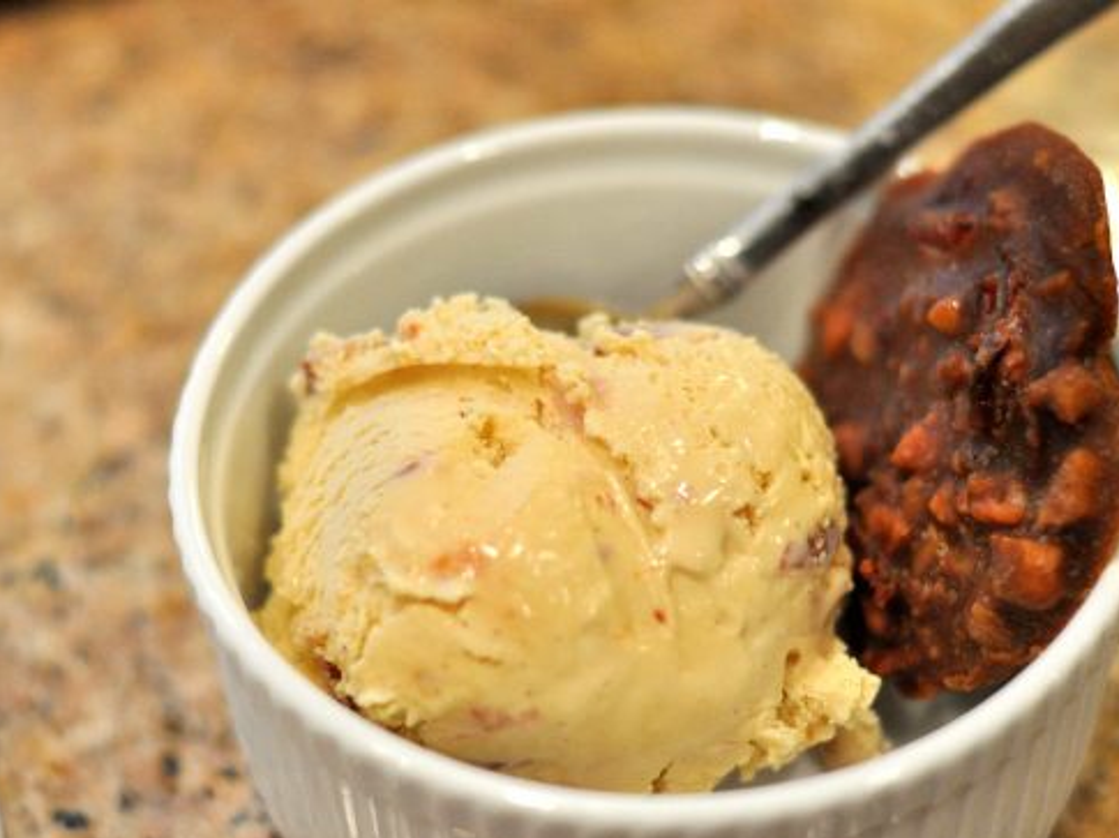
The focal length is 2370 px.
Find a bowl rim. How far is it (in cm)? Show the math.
Pixel: (591, 799)
Endpoints: (190, 384), (1055, 689)
Span in the image = √((1055 − 190)² + (689 − 384)²) = 917 px
Actual span ≈ 8.6 cm
Distance from the camera = focal length × actual span / span in the image = 2370 × 8.6 / 917 = 22.2 cm
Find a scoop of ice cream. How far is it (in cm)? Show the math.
Pixel: (568, 545)
Endpoints: (287, 462), (873, 679)
Span in the image = √((873 − 287)² + (679 − 462)²) = 625 px
Actual span ≈ 6.1 cm
Distance from the camera = focal length × actual span / span in the image = 2370 × 6.1 / 625 = 23.1 cm
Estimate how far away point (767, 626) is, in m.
0.23
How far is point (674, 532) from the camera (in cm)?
23.1
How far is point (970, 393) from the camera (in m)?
0.24
